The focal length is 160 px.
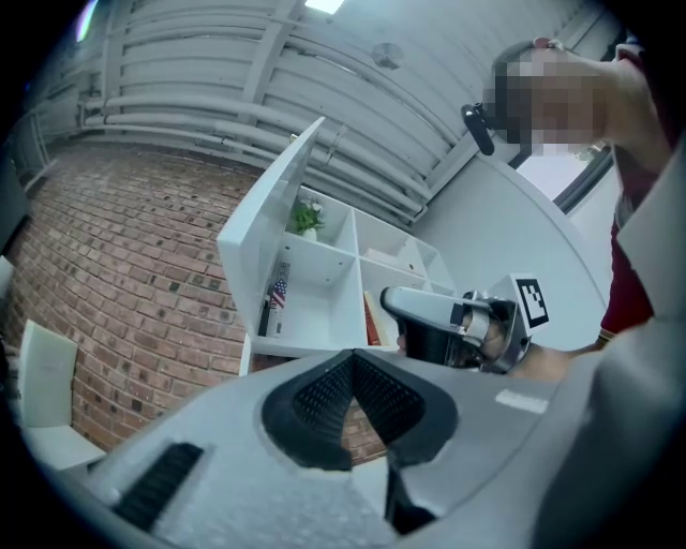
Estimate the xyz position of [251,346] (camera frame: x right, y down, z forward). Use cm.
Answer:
(-20.1, 15.9, 29.8)

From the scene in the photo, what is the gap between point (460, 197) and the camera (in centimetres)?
127.6

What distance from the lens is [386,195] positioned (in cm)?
135.9

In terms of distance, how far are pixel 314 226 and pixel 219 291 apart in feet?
1.654

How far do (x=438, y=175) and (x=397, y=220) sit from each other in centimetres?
66.5

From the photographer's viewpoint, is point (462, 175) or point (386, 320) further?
point (462, 175)

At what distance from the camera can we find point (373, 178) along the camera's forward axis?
1.217 m

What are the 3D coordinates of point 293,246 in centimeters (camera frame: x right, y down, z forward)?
(-17.7, -9.0, 52.5)

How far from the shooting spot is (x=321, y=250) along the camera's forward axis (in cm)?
55.1

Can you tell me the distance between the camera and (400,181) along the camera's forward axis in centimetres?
121.6

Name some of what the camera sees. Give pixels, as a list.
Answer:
- door [268,225]

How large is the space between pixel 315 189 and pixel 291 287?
3.396 ft

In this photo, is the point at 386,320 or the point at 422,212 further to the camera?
the point at 422,212

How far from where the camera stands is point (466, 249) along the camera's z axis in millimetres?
1137

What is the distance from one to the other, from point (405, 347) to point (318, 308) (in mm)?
528

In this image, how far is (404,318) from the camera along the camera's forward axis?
0.154m

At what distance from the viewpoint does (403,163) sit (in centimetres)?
143.6
